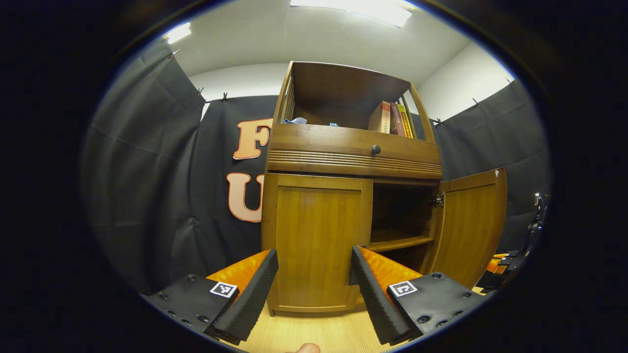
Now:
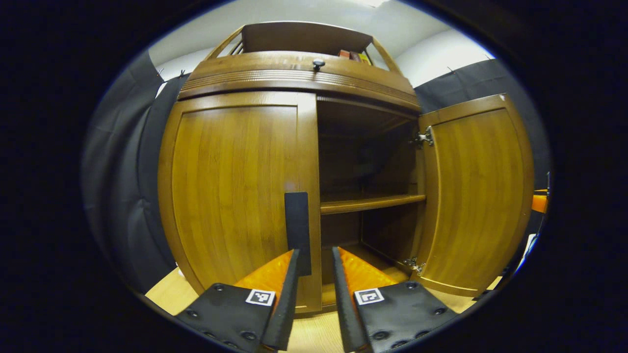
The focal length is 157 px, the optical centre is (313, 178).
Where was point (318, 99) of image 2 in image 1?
[374, 182]
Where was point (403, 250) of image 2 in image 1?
hidden
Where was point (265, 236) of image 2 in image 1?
[335, 265]
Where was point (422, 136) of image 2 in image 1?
[438, 199]
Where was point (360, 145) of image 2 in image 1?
[393, 191]
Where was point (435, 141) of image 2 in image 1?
[444, 205]
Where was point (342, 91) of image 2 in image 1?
[390, 175]
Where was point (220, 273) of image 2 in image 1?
[298, 292]
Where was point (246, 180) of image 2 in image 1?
[330, 236]
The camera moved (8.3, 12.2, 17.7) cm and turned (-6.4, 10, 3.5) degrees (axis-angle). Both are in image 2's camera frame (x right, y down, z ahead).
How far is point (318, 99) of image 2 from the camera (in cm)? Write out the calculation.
In image 1: (374, 182)
Lens distortion: too large to triangulate
Depth ≈ 25.5 cm
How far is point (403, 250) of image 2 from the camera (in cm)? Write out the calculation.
In image 1: hidden, so can't triangulate
Depth ≈ 38.1 cm
